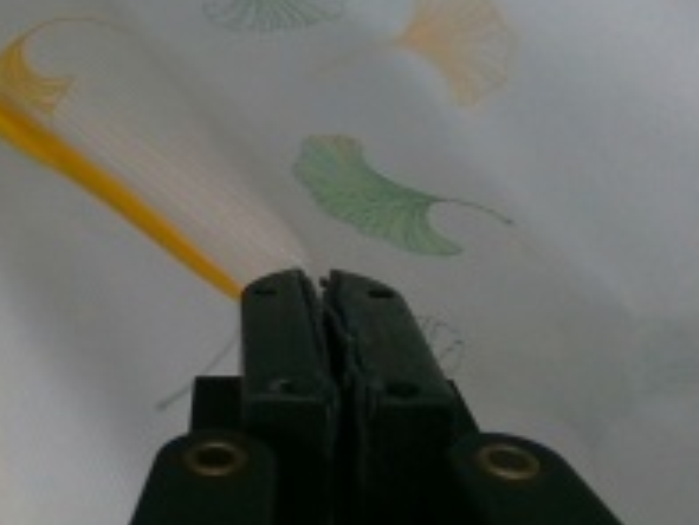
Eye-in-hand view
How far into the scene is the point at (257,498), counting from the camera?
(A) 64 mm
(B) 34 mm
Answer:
A
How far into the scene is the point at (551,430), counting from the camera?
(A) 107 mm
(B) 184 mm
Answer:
B
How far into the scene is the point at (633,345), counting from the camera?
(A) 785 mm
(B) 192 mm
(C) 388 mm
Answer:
B
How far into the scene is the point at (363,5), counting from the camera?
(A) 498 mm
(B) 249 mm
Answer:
B
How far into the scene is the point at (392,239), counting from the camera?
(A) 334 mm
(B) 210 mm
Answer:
B
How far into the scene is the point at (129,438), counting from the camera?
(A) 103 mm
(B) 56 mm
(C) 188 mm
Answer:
C
